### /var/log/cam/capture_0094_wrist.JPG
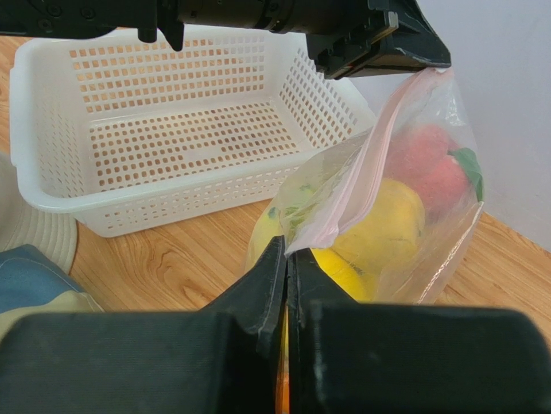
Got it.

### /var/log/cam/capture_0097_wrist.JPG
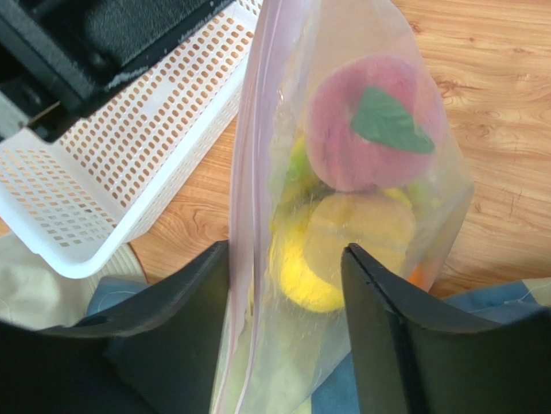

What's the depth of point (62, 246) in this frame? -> That's 14.1 inches.
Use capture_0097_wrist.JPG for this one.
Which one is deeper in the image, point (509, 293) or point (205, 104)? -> Probably point (205, 104).
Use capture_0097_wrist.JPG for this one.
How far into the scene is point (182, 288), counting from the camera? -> About 3.7 inches from the camera.
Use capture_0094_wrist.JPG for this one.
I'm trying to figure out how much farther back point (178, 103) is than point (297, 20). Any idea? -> 11.7 inches.
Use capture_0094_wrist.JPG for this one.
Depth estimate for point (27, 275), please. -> Depth: 11.8 inches.
